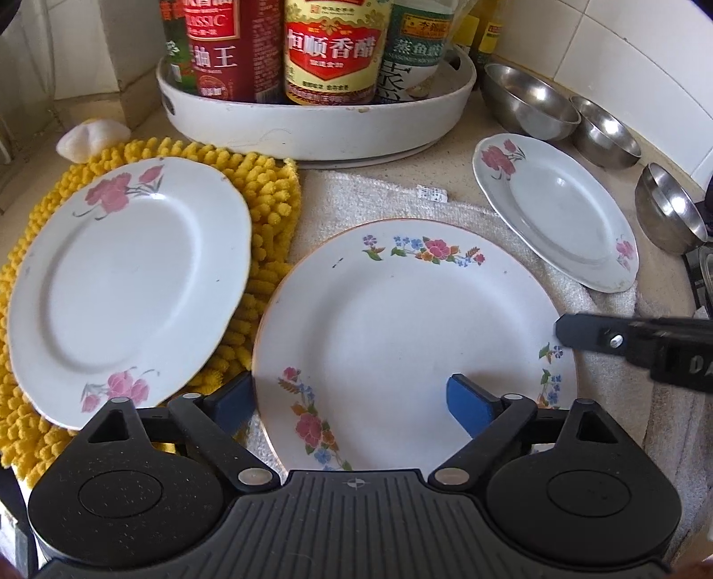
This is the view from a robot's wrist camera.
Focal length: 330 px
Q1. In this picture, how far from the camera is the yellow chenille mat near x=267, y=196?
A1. 189 mm.

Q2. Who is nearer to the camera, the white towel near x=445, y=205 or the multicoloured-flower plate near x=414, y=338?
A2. The multicoloured-flower plate.

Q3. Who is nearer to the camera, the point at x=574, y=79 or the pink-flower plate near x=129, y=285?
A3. The pink-flower plate near x=129, y=285.

